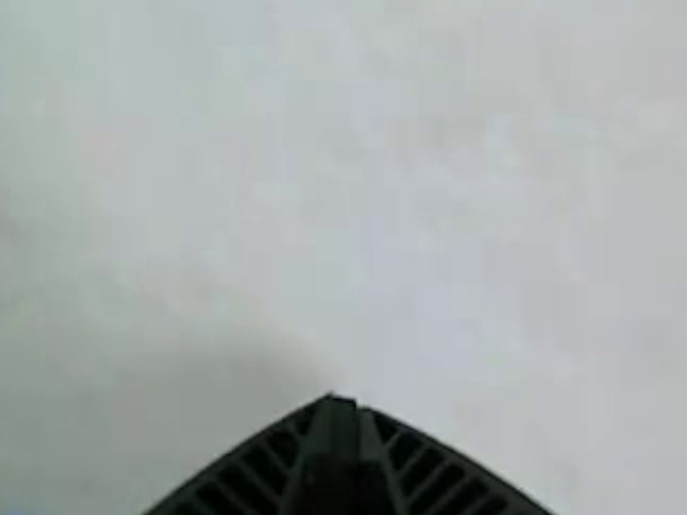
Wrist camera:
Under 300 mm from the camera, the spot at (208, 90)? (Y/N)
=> Y
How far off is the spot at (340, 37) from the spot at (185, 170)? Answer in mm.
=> It comes to 32 mm.
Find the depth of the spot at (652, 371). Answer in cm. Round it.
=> 15 cm from the camera.
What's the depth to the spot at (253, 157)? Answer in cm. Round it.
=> Estimated at 15 cm.
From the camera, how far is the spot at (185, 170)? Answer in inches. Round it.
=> 6 in from the camera.
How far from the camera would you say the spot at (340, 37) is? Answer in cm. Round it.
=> Roughly 15 cm from the viewpoint.
